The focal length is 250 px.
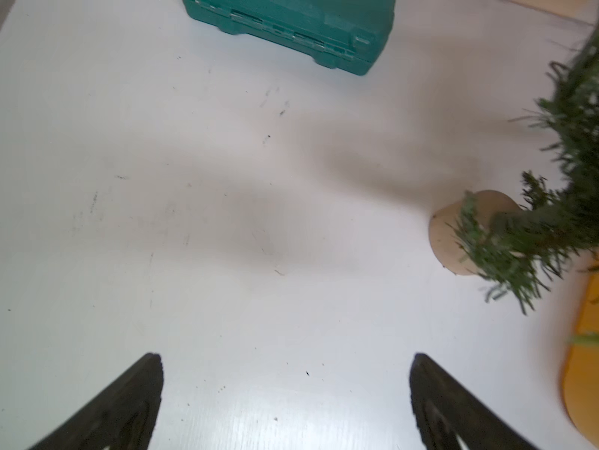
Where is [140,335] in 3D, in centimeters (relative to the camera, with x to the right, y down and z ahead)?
(-14.2, 9.2, 21.6)

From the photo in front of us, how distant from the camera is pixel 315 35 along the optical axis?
27.8 centimetres

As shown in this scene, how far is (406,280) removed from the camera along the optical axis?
273 millimetres

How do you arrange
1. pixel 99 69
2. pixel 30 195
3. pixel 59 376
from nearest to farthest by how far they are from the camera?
pixel 59 376 → pixel 30 195 → pixel 99 69

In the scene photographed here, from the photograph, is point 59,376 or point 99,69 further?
point 99,69

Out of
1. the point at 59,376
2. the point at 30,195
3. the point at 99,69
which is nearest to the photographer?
the point at 59,376

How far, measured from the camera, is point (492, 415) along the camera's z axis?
0.068m

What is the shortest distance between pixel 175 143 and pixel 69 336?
7.52 inches

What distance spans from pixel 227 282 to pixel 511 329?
0.307m

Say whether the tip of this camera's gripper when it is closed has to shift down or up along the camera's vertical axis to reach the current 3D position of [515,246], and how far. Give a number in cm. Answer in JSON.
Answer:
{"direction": "up", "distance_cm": 3.8}

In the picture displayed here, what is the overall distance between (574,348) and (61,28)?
648 mm

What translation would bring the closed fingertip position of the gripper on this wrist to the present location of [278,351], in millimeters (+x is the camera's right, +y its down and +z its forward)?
(-15, 61, 140)

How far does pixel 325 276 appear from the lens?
25.8 centimetres

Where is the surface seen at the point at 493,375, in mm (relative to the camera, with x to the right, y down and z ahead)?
(199, 145, 268)

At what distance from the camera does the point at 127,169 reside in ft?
0.800

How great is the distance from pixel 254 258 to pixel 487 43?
1.418 feet

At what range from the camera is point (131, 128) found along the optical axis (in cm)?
25.4

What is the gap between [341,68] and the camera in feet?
1.022

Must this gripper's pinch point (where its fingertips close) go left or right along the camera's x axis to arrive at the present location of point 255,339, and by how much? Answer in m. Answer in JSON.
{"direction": "left", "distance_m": 0.037}

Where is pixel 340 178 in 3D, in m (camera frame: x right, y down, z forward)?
(0.045, -0.049, 0.284)

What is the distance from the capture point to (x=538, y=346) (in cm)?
28.4

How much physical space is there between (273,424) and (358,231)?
0.189m

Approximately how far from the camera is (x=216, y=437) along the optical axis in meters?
0.211

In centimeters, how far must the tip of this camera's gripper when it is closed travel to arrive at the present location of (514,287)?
12.6

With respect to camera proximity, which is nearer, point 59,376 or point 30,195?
point 59,376

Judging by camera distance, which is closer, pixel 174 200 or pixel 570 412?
pixel 174 200

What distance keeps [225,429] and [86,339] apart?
0.141 metres
